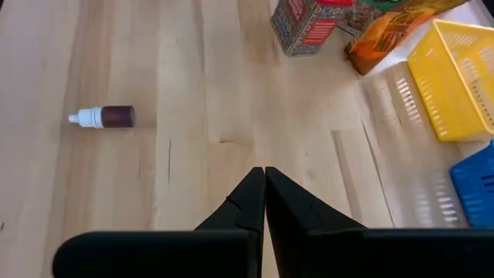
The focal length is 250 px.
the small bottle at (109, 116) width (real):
16mm
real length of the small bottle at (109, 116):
49mm
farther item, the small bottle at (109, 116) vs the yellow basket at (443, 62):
The yellow basket
